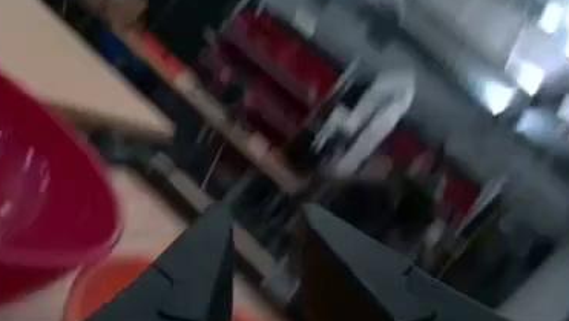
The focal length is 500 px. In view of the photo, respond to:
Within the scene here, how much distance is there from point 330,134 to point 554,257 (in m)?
2.993

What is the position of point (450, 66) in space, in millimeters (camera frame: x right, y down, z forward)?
(1415, -812, 4453)

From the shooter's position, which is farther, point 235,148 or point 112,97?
point 235,148

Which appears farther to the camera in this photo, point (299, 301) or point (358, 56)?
point (358, 56)

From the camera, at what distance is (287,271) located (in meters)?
0.881

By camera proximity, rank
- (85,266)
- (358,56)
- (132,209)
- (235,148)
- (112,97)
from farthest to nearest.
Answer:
(358,56), (235,148), (112,97), (132,209), (85,266)

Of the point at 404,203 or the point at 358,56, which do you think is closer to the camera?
the point at 404,203

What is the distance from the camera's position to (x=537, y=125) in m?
4.697

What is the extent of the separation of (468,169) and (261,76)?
2020mm

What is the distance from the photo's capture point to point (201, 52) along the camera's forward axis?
439.6 centimetres

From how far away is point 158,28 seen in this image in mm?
4363

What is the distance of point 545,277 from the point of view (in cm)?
477.5

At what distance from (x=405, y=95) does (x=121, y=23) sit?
1.754 metres

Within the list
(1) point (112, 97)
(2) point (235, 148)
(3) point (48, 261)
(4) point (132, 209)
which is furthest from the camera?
(2) point (235, 148)

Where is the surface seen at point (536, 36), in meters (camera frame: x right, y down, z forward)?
(1.793, -0.897, 3.753)

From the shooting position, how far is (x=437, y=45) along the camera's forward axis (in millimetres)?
4352

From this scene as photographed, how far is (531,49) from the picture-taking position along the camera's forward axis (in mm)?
3844

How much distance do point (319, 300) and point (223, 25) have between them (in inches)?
177.75

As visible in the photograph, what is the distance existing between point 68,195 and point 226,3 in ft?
14.068

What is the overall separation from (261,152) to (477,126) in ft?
8.090

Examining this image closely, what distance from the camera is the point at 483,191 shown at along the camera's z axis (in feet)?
15.190

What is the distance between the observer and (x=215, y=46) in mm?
4391

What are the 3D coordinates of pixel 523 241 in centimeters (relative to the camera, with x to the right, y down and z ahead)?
(212.8, 72.6, 475.2)
